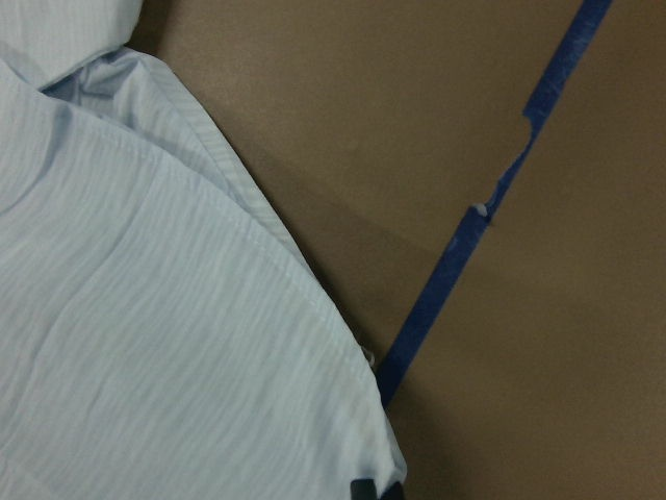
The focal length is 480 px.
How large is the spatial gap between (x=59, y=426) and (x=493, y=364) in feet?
0.606

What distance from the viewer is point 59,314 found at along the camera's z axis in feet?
0.692

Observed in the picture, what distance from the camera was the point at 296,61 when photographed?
0.690ft

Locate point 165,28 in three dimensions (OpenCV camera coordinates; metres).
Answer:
(-0.077, -0.101, 0.221)

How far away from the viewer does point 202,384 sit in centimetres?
19.9

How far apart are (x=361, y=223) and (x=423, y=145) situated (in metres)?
0.041

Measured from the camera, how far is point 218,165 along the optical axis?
8.22 inches

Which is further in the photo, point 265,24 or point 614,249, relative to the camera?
point 265,24

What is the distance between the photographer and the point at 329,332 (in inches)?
7.32

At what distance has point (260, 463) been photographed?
7.49 inches

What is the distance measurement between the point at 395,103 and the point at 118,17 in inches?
4.92

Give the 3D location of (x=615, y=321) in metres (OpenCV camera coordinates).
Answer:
(0.107, 0.028, 0.182)

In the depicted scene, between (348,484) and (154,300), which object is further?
(154,300)

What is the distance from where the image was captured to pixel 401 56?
203 millimetres

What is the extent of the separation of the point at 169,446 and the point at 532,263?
165mm

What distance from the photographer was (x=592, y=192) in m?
0.187

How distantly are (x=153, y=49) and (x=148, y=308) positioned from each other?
0.388 ft

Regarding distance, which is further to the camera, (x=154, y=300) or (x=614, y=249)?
(x=154, y=300)

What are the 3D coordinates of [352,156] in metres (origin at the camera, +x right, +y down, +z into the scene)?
(0.008, -0.039, 0.203)

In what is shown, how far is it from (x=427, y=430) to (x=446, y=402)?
14 millimetres

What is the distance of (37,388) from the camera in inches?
8.27
